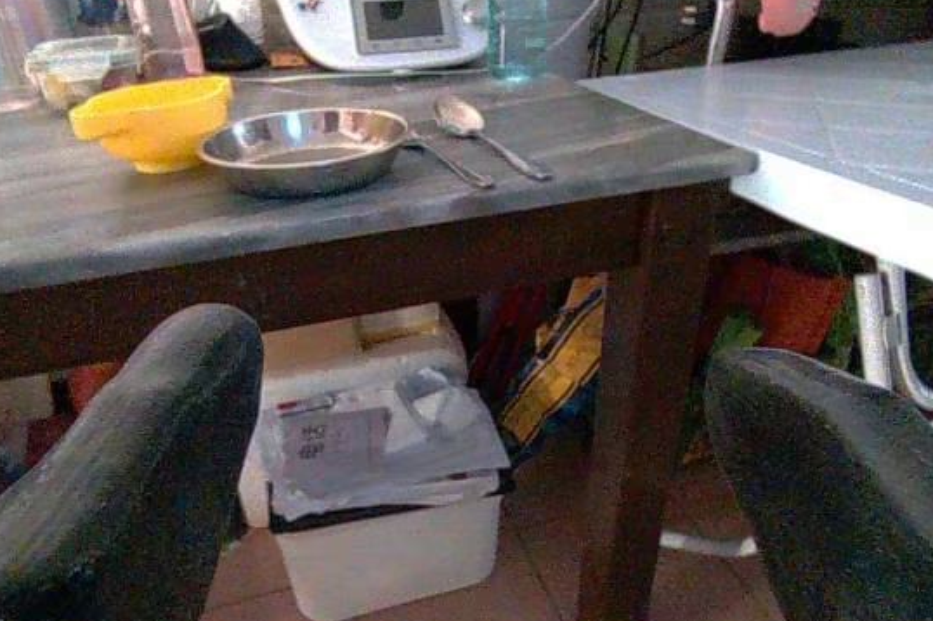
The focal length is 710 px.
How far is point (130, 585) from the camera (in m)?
0.064
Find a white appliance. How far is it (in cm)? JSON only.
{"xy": [359, 14], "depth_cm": 83.0}
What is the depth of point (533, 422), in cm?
108.7
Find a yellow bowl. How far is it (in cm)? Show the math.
Pixel: (151, 124)
Endpoints: (81, 138), (226, 118)
Size in the image = √((226 − 81)² + (138 − 118)²) = 146 px
Actual size ≈ 10.6 cm
Distance = focal length × actual size / size in the image = 710 × 10.6 / 146 = 51.5 cm
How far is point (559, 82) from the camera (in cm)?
80.9
